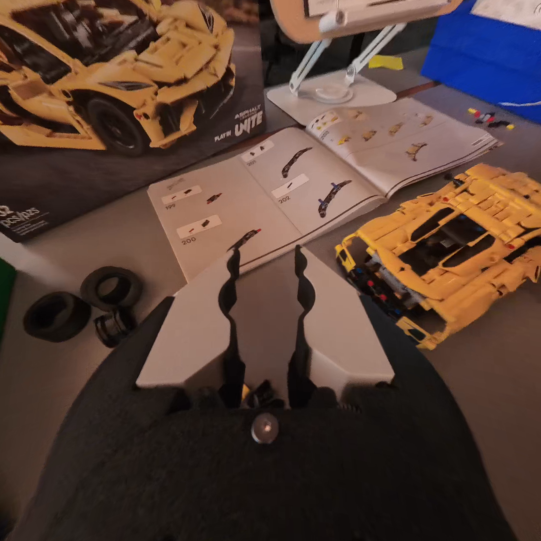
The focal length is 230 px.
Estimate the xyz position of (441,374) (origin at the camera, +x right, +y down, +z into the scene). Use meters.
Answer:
(0.147, 0.089, 0.194)

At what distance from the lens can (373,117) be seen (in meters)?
0.397

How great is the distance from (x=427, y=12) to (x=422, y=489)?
21.48 inches

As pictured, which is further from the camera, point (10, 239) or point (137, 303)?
point (10, 239)

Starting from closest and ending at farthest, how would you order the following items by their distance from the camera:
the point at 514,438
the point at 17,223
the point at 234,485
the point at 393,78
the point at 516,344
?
1. the point at 234,485
2. the point at 514,438
3. the point at 516,344
4. the point at 17,223
5. the point at 393,78

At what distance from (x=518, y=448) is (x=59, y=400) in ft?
1.175

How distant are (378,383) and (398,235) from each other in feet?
0.598

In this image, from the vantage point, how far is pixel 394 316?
0.658ft

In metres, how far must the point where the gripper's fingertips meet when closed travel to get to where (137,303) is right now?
0.164

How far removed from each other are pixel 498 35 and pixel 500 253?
46.9 cm

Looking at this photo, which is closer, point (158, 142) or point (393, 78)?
point (158, 142)

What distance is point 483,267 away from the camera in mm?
190

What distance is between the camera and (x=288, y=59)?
6.840ft

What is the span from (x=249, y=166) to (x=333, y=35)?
0.199 metres

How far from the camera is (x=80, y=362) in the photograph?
20.3cm

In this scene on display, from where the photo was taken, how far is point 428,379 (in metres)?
0.063

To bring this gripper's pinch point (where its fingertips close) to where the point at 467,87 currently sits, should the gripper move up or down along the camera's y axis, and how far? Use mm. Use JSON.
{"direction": "up", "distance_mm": 349}

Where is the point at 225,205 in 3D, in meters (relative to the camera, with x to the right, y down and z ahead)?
(-0.059, -0.085, 0.297)

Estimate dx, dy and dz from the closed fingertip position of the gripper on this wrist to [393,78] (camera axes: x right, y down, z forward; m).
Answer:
(0.271, -0.409, 0.348)

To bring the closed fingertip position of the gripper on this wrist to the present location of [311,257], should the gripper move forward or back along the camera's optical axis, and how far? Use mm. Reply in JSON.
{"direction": "back", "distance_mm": 31}

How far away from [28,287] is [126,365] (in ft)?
0.915

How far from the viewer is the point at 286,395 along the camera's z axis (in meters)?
0.188

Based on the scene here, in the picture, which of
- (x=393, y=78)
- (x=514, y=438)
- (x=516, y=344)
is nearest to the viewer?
(x=514, y=438)

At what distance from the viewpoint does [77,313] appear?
0.210 m

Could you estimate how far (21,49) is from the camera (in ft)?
0.621

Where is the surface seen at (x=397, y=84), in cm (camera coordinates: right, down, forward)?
(27.1, -39.7, 48.5)

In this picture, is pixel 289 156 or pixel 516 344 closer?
pixel 516 344
